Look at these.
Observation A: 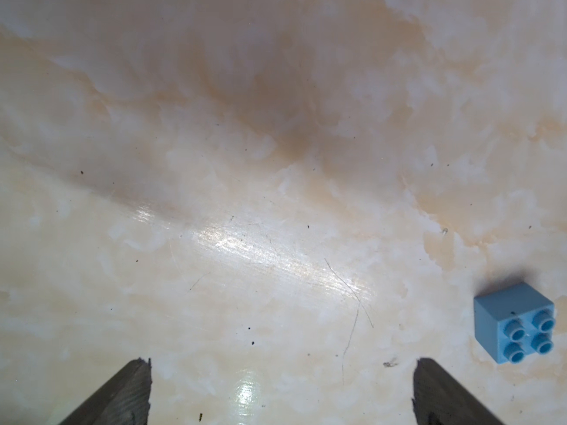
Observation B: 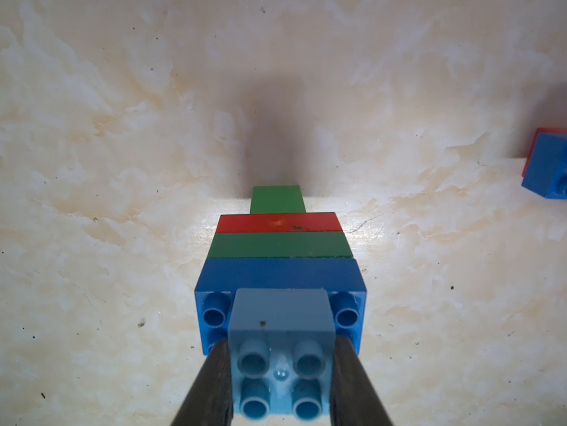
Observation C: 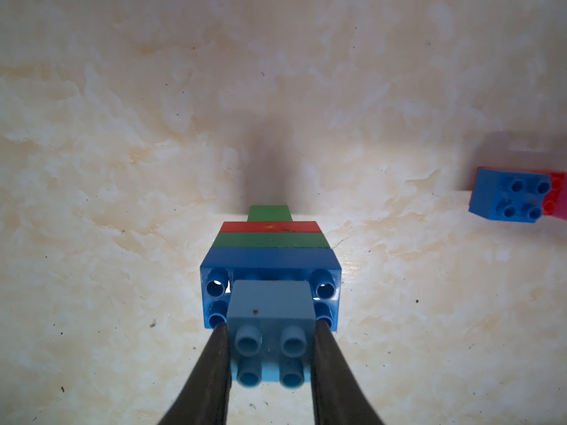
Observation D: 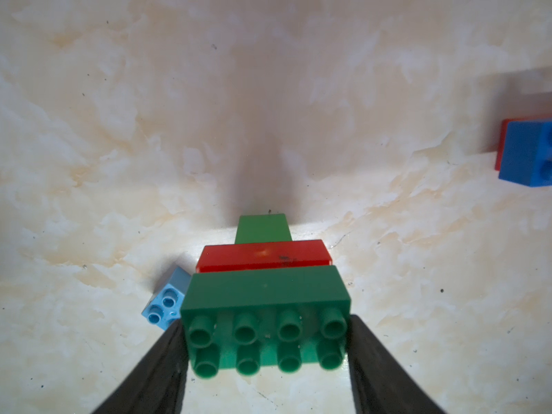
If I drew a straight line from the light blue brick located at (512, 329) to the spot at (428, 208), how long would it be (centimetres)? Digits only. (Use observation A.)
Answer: 7.7
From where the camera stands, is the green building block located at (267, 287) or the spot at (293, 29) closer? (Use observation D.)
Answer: green building block located at (267, 287)
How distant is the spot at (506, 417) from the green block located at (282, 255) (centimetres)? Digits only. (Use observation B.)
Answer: 34.4
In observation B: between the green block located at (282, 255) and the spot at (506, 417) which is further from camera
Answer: spot at (506, 417)
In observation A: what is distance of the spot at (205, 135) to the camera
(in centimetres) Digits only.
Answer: 12.5
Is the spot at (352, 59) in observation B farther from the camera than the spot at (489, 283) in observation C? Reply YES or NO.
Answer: NO.
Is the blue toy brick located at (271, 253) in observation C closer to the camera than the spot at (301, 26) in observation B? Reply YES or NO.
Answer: YES.
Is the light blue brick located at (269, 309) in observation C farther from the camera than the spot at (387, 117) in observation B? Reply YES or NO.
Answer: NO.
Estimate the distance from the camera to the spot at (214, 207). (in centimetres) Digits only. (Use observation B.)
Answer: 19.8
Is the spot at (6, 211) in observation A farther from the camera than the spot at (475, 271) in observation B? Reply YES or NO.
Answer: NO.
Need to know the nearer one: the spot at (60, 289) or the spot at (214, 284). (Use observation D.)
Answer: spot at (214, 284)
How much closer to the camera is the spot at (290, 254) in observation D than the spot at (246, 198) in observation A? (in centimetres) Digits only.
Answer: 3.1
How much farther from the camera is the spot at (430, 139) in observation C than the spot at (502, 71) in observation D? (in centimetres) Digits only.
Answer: 5.2
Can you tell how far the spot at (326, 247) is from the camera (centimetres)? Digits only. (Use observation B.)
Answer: 13.2
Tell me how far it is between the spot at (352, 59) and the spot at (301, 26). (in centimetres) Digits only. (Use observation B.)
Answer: 3.4
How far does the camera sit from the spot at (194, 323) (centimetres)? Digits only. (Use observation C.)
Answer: 22.3
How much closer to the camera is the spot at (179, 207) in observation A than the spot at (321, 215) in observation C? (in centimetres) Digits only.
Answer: 7.1
